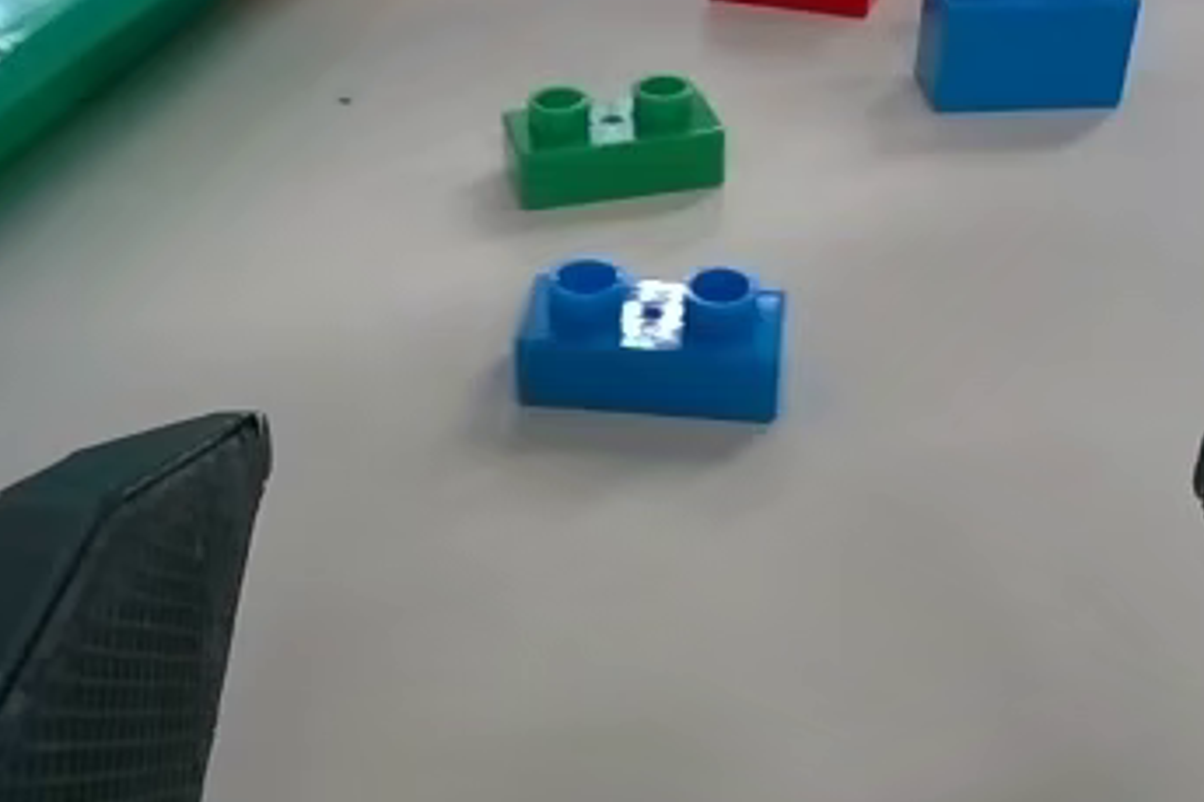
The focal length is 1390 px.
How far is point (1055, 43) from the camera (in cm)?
22.7
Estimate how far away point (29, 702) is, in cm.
6.3
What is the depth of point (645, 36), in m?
0.26
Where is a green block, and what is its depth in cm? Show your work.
Pixel: (659, 141)
Edge pixels: (510, 153), (722, 126)
Size in pixels = √((722 - 510)² + (153 - 126)²) = 214 px
Real size ≈ 3.3 cm
Depth = focal length × real size / size in pixels = 1390 × 3.3 / 214 = 21.4 cm
